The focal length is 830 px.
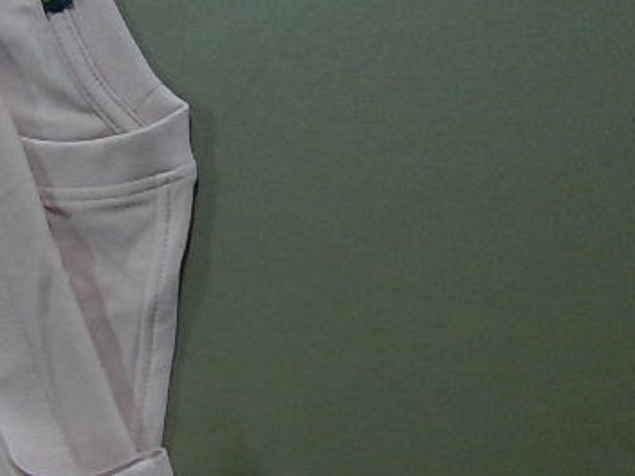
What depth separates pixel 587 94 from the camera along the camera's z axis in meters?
0.273

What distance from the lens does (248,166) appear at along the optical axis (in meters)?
0.277

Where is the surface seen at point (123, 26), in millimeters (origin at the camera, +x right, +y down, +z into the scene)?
(-66, -72, 276)

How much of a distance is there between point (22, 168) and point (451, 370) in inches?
6.22

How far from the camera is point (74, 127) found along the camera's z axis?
279 mm

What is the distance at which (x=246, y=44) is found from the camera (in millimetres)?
275

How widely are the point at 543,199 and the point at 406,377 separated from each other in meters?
0.072

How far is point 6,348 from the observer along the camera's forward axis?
282mm

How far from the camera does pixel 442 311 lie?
0.909 ft

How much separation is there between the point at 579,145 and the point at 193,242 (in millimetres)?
128

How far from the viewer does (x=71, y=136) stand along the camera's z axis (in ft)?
0.917

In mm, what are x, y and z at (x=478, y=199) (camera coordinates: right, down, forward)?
(51, -13, 275)

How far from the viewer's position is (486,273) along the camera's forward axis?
27.6cm

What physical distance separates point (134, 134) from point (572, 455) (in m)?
0.173

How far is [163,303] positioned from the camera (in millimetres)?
280

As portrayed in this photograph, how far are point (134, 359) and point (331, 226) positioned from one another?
0.263 ft

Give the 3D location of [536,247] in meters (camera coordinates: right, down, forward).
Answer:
(0.069, 0.003, 0.275)

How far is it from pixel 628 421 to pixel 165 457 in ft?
0.484
